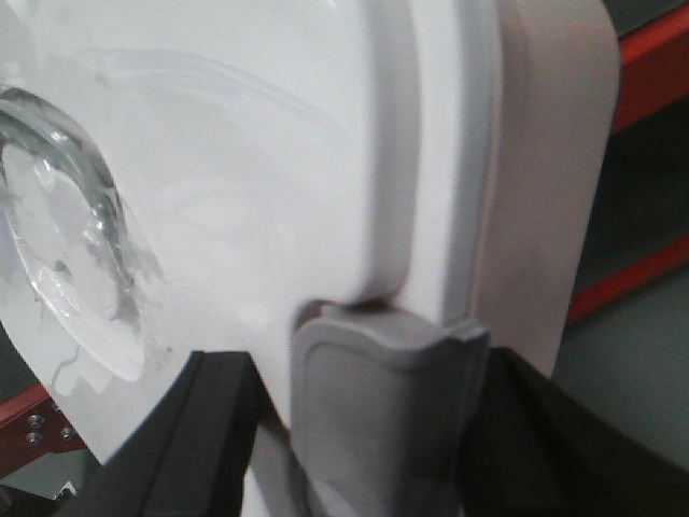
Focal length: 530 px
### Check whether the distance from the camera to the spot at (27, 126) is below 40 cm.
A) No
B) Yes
B

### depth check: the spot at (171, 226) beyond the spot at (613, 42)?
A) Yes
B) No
A

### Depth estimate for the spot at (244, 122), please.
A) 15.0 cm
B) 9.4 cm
B

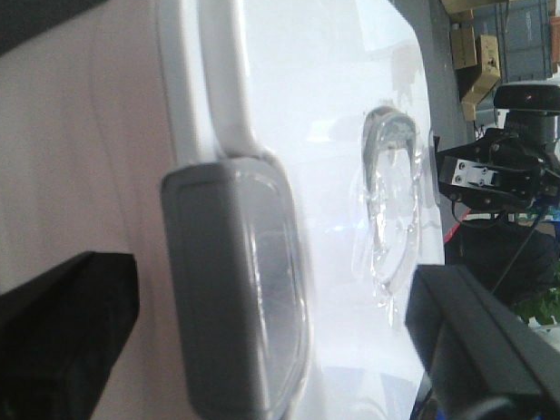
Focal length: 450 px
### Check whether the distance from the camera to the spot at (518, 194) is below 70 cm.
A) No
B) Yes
B

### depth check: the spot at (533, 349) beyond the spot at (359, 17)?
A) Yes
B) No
B

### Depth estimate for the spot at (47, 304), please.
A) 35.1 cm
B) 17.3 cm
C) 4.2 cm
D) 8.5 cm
D

